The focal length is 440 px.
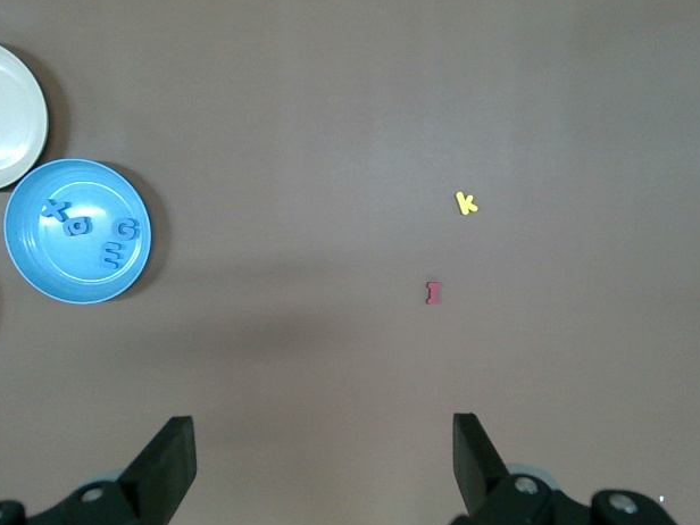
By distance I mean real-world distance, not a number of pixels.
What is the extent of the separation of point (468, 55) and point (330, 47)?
190 mm

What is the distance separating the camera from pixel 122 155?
0.611 m

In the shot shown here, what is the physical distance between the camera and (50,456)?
0.661 m

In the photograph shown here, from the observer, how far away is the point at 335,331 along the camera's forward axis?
2.100 ft

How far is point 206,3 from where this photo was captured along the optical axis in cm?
58.8

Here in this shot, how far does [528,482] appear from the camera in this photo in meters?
0.103

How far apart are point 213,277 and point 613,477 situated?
0.678 metres

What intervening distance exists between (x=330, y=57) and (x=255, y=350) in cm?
42.6

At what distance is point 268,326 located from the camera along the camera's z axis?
25.16 inches

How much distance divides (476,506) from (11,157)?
73.2 centimetres

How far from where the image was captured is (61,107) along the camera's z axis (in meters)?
0.603

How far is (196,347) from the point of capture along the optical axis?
642 mm

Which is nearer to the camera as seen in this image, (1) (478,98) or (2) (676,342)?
(1) (478,98)

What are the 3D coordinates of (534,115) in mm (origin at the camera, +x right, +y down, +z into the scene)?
(257, -205, 606)

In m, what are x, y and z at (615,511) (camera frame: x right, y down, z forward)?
(0.056, 0.053, 0.092)

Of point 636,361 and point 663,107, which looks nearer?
point 663,107

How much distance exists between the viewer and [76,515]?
9.7 centimetres

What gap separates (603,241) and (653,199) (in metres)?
0.092

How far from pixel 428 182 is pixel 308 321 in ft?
0.858

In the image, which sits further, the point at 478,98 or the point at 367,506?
the point at 367,506

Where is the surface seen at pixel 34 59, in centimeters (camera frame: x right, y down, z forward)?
(-42.9, -27.6, 59.5)
